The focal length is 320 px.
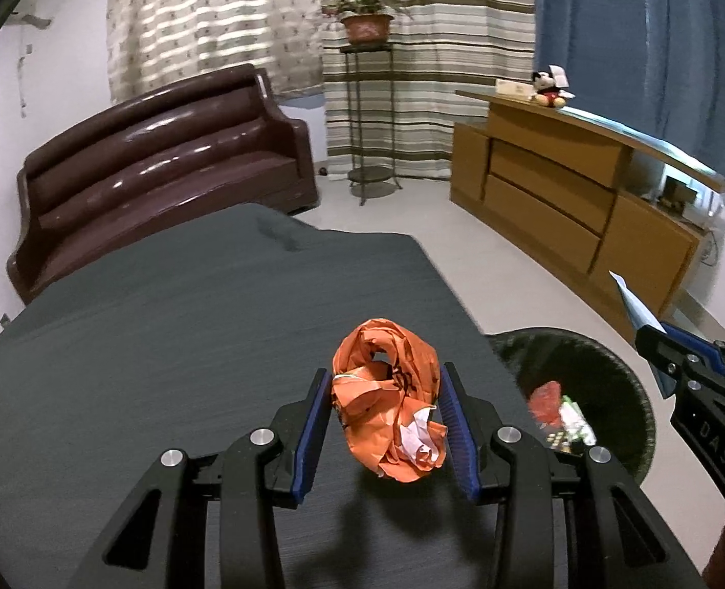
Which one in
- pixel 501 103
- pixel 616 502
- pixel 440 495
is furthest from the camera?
pixel 501 103

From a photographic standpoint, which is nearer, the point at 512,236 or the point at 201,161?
the point at 512,236

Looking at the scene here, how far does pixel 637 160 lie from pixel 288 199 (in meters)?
1.63

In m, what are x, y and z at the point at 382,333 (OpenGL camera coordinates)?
(0.007, -0.013, -0.105)

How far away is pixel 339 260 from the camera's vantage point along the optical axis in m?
0.31

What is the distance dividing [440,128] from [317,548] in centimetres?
205.5

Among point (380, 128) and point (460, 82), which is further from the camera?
point (380, 128)

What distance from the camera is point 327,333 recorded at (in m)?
0.23

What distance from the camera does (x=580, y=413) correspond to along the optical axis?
311 millimetres

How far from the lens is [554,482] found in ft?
0.18

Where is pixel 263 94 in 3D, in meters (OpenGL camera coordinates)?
(-0.651, 1.264, -1.633)

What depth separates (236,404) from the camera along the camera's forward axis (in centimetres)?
18.8

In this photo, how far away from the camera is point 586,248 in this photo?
0.93m

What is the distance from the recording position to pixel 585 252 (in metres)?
0.93

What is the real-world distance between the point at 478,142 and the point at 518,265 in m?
0.62

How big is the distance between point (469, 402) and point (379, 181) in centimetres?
189.6

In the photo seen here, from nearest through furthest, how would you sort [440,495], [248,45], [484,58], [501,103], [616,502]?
[616,502], [440,495], [501,103], [484,58], [248,45]

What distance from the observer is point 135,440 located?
16.1cm

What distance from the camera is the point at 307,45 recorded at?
157.3 centimetres

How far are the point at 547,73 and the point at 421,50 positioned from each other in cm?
86.7

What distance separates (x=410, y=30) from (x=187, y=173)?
1.58 metres

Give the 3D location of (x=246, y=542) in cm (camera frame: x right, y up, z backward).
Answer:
(-2.3, -4.7, -4.3)

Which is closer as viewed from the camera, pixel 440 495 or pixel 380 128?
pixel 440 495
